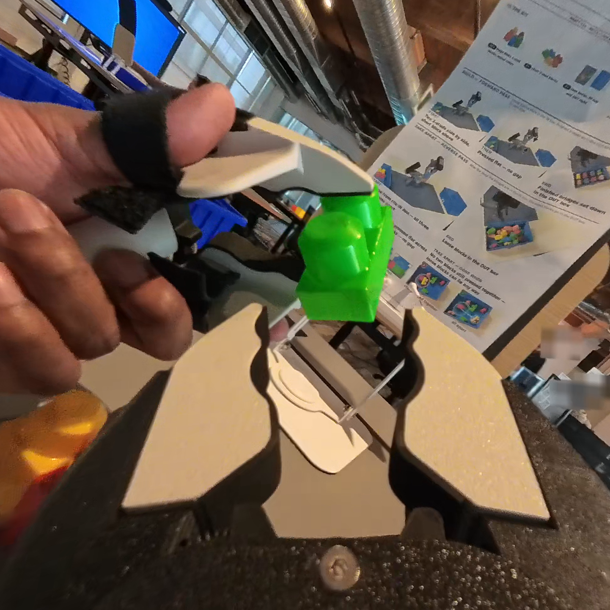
Q: What's the camera's distance to the spot at pixel x=433, y=449?
a: 3.4 cm
b: 6.8 cm
A: b
Q: What's the camera's distance to the spot at pixel x=20, y=120?
a: 26.6 cm
b: 55.9 cm
c: 12.7 cm
d: 6.0 cm
A: c
Q: What's the camera's distance to the spot at pixel x=139, y=26?
a: 2851.5 cm
b: 933.1 cm
c: 1631.1 cm
d: 533.7 cm
A: d
Q: What's the camera's distance to the spot at pixel x=435, y=325?
a: 6.8 cm
b: 4.1 cm
c: 11.1 cm
A: c
